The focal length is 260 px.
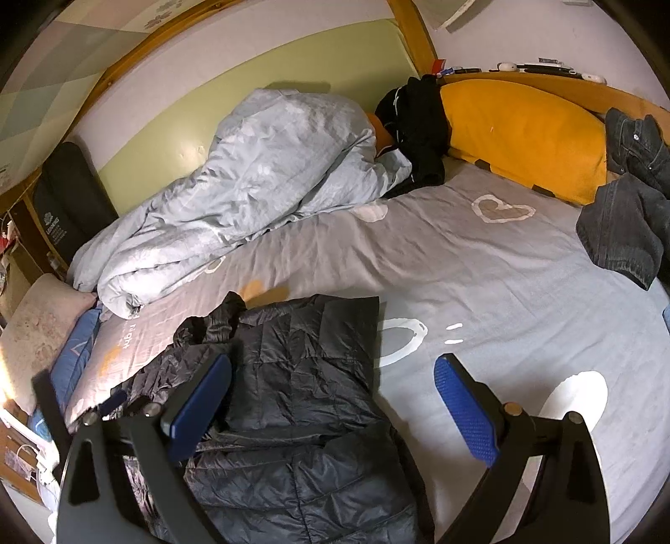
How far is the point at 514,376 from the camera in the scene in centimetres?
19.3

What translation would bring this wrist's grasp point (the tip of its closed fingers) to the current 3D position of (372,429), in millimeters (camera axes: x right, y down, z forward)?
(30, 80, 50)

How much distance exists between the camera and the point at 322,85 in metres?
0.75

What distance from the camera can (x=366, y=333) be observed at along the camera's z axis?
0.28m

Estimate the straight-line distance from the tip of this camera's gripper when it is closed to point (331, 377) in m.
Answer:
0.14

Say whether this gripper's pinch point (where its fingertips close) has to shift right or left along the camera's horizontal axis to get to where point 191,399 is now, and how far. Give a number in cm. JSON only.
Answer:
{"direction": "left", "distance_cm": 5.0}

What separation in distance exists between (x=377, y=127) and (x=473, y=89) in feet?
1.09

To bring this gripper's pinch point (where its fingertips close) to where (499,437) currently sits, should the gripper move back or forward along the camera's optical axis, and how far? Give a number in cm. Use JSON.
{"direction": "back", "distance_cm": 7.4}

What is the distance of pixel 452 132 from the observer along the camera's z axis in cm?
56.9

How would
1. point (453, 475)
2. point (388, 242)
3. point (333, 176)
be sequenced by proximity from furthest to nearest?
1. point (333, 176)
2. point (388, 242)
3. point (453, 475)

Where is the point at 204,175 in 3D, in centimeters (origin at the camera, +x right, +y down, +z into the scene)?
(-36.6, -30.5, 61.5)

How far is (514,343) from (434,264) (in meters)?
0.17

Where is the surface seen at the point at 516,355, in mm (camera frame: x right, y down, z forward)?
(189, 74, 208)

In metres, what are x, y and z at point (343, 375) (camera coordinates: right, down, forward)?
(0.010, 0.093, 0.247)

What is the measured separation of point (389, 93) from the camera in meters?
0.69

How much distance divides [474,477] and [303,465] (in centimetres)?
14.7

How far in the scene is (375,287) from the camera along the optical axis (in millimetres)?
369

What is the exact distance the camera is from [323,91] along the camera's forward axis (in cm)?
76.5

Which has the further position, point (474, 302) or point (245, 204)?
point (245, 204)

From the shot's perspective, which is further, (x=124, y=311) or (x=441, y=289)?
(x=124, y=311)

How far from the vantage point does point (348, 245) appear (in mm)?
482

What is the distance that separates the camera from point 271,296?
0.47 metres

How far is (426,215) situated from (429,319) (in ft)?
0.83

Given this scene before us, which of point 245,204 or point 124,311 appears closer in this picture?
point 245,204

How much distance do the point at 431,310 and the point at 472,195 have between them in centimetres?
32.3

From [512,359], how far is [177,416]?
27.6 cm

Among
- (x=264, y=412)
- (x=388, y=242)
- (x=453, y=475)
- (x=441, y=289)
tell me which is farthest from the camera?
(x=388, y=242)
